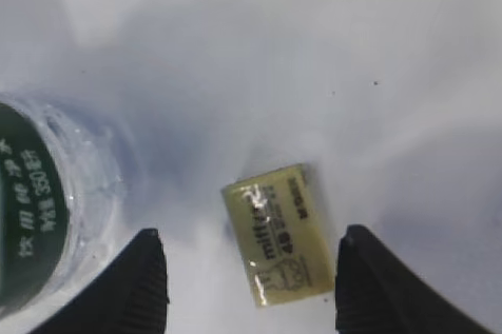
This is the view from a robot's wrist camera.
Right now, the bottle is 52 millimetres from the gripper tips.
